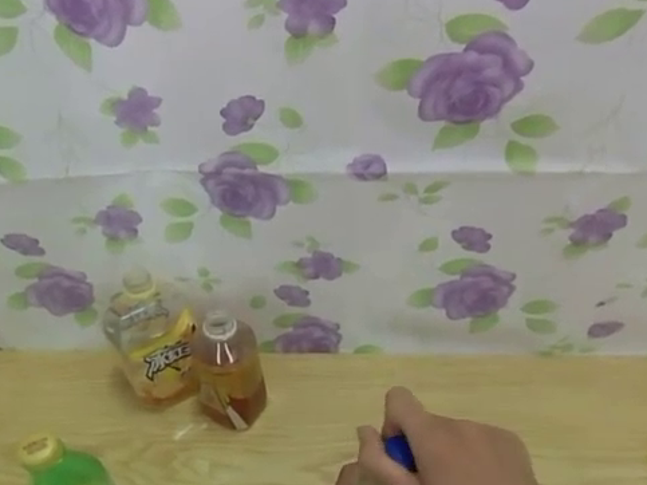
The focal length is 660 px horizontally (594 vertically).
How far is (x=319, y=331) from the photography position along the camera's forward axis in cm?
76.5

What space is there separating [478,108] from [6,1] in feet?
1.22

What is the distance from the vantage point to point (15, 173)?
0.59m

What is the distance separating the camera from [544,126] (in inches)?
22.67

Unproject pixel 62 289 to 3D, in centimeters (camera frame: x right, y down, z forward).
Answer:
(-29.3, 5.7, 71.1)

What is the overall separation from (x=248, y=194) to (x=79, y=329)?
30.6cm

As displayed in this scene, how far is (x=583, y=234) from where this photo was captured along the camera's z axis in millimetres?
654

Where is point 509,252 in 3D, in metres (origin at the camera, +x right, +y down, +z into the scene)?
(0.181, 0.014, 0.678)

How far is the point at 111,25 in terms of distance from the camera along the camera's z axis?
513mm

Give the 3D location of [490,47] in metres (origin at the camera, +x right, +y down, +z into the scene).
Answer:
(0.120, -0.156, 0.530)

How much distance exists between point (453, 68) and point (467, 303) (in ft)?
0.97

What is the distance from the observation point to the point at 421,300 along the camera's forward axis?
0.73 metres

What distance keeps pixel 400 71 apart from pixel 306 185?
0.457 feet

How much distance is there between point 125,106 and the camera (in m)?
0.56

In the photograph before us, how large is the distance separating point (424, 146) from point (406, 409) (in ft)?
0.88

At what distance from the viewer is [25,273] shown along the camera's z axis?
2.243 ft

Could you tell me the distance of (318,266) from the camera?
0.69 metres
